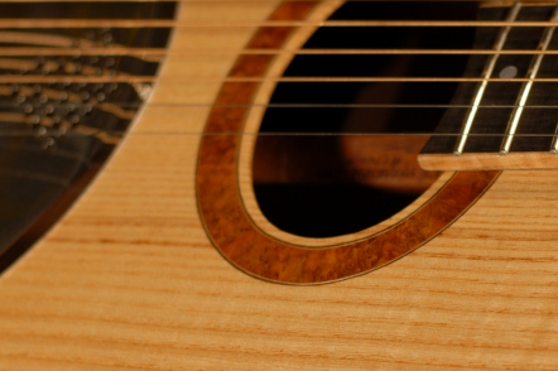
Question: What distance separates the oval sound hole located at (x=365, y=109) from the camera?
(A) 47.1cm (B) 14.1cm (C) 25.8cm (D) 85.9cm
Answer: A

